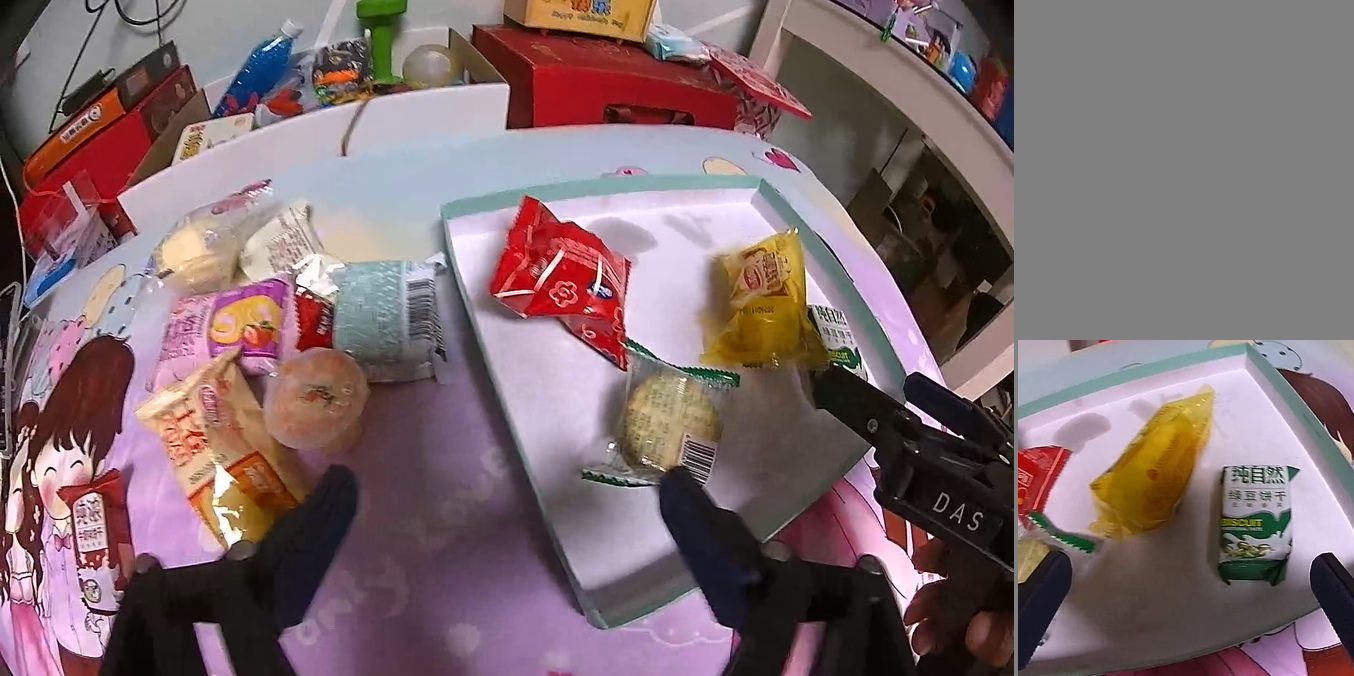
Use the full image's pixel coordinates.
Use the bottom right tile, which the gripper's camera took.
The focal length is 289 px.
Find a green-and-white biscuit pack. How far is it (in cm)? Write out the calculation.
Position in the image: (1254, 520)
Endpoints: (1219, 522), (1291, 526)
Span in pixels = √((1291 - 1219)² + (526 - 522)²) = 72 px
Real span ≈ 4.1 cm
Distance from the camera = focal length × real span / span in pixels = 289 × 4.1 / 72 = 16.5 cm
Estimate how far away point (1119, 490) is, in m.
0.152
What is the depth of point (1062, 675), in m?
0.121
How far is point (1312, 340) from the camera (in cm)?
30.3
